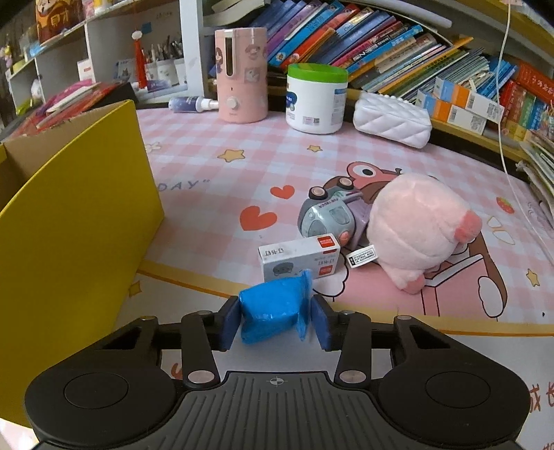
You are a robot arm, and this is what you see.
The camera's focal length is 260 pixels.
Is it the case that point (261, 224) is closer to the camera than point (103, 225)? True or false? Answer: false
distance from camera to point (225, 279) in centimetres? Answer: 18.7 cm
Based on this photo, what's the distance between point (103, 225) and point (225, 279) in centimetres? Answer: 9.7 cm
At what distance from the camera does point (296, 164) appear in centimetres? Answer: 29.9 cm
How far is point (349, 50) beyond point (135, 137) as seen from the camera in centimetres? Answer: 22.1 cm
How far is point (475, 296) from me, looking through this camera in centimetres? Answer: 17.4 cm
